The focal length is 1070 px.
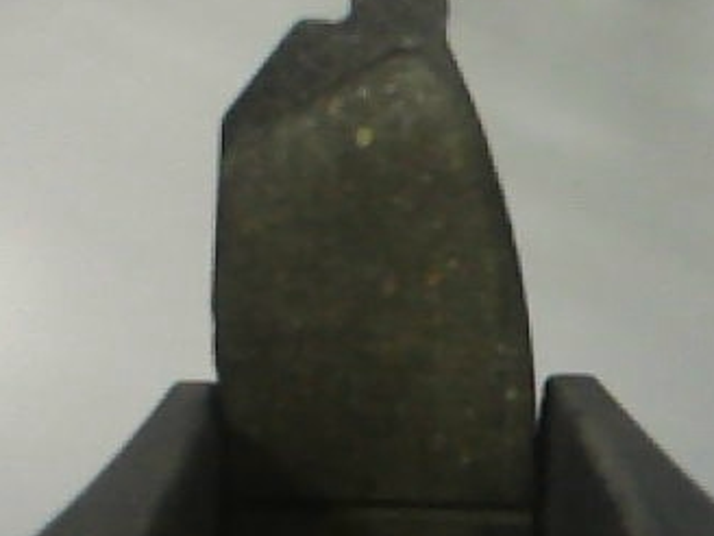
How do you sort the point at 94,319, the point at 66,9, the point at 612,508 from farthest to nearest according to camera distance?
the point at 66,9, the point at 94,319, the point at 612,508

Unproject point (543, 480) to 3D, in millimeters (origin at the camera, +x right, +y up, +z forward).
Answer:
(19, -22, 112)

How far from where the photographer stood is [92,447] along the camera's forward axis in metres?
1.291

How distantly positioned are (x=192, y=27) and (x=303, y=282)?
1.866 m

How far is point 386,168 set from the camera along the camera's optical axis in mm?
111

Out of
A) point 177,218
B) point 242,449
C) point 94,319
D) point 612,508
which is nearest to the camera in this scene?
point 612,508

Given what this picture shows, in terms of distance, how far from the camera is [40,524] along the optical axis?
1.225 metres

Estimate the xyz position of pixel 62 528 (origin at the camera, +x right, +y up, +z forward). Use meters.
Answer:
(-0.024, -0.021, 0.091)

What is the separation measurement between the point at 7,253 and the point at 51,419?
0.995 ft

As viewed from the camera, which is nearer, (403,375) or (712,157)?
(403,375)

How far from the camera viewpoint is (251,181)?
11.3 cm

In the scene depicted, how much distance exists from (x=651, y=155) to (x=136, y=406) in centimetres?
87.5

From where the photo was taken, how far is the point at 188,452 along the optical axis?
10.2 cm

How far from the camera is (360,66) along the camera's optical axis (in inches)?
4.40

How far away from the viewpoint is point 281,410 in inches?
4.40

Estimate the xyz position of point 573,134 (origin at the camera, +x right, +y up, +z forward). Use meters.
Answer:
(0.349, 0.215, 1.706)

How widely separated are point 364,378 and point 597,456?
2.5 cm

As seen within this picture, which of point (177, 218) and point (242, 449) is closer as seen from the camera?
point (242, 449)

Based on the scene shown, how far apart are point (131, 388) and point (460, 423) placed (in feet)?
4.198

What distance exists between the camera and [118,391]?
4.422ft

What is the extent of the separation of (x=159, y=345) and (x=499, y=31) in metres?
0.889

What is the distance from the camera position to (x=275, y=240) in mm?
112

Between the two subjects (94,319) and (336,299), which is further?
(94,319)
